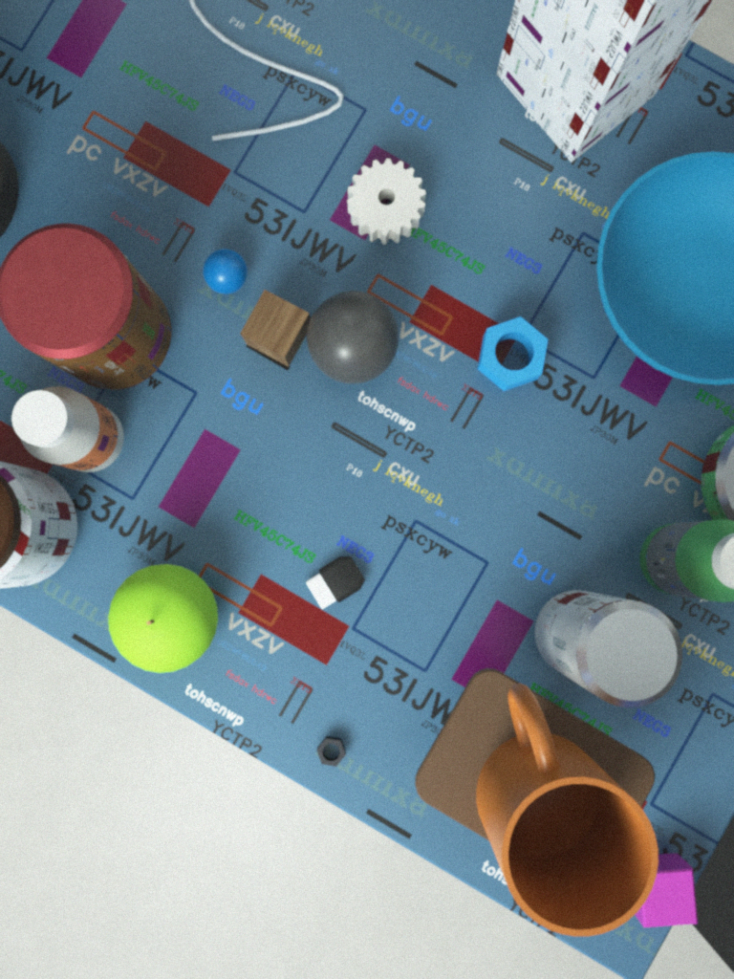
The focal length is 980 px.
Looking at the picture, what's the actual width of the block at pixel x=276, y=328? (in centimeters) Answer in JSON. -> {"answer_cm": 3.7}
what is distance of the ball at pixel x=225, y=271 to the camera
(in centimeters) Answer in JSON. -> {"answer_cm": 60.7}
distance camera the can at pixel x=83, y=307
(in centimeters) Answer in JSON. -> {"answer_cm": 52.2}
Ignore everything else; how wide is the ball at pixel x=225, y=271? (in centimeters) Answer in JSON. -> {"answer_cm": 2.7}
Distance from the block at pixel x=276, y=328 to the mug at pixel x=566, y=831? (in centimeters) Answer in JSON. -> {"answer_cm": 33.6}
Hey, how wide's the mug at pixel x=566, y=831? (in centimeters) Answer in JSON. -> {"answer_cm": 6.5}
What's the as-the-crow-flies distance from the can at pixel x=83, y=307 to the ball at pixel x=225, y=271? (in centimeters) Answer in JSON. -> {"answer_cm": 11.2}
